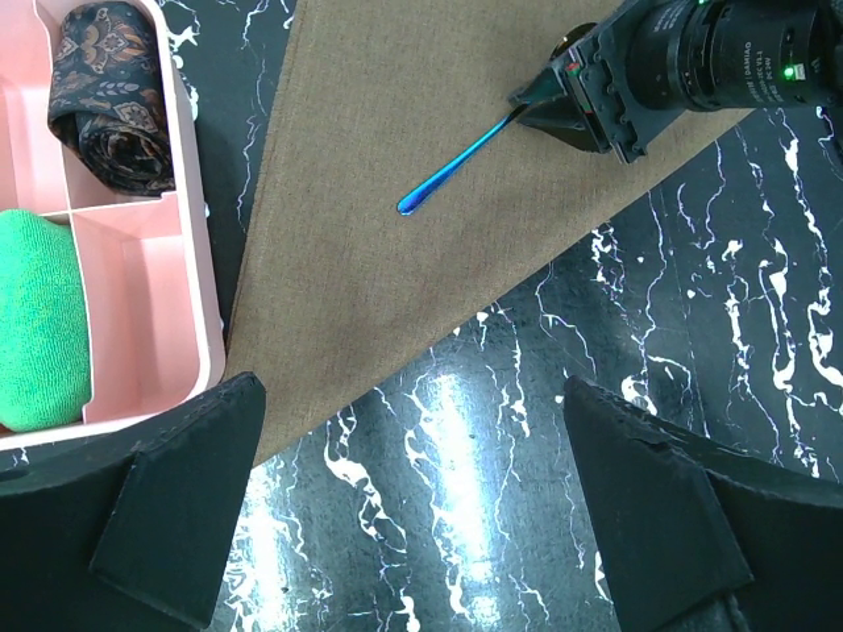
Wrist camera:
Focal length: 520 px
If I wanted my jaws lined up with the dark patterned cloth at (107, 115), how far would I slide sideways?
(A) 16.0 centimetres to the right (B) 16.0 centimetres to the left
B

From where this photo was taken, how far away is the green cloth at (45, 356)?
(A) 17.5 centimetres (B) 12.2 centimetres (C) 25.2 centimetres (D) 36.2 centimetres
C

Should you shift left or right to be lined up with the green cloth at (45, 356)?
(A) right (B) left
B

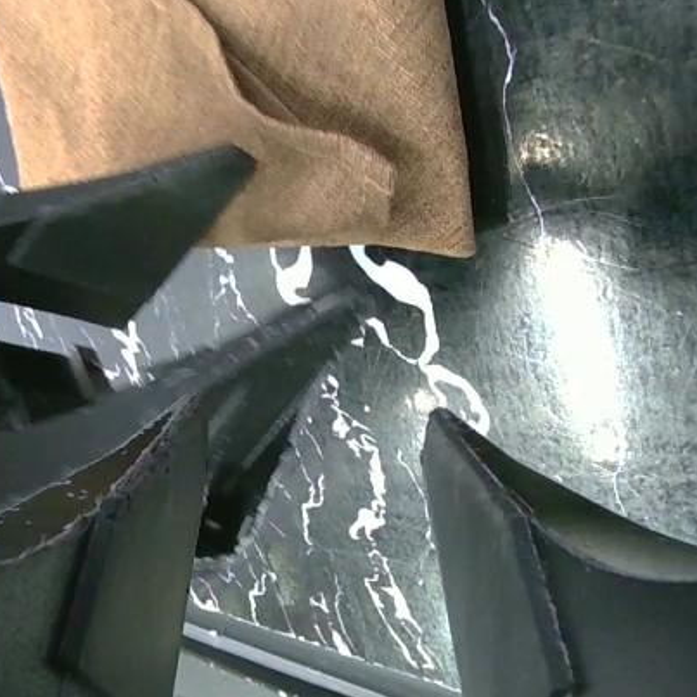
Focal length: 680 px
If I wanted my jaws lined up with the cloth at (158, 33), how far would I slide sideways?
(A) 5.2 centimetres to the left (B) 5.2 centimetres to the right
A

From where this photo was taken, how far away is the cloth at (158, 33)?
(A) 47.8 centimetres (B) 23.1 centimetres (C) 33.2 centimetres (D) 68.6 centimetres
B

